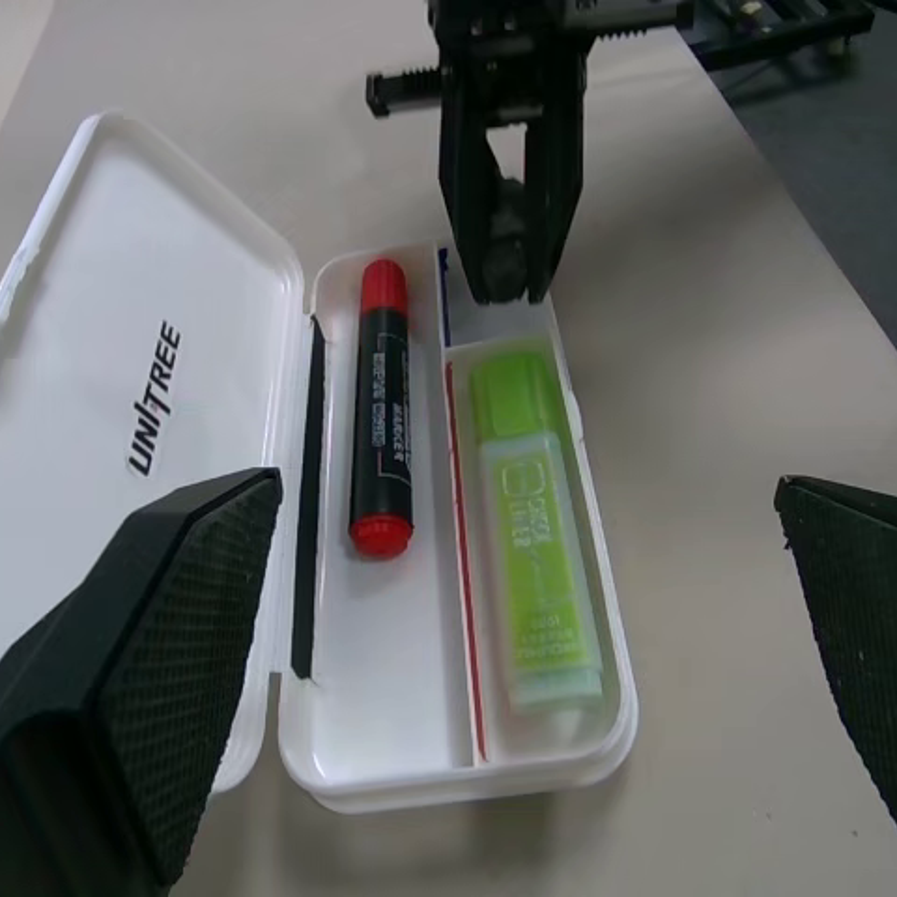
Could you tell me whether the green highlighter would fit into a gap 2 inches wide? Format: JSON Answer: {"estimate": true}
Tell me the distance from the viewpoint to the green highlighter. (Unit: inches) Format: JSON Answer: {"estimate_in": 8.3}
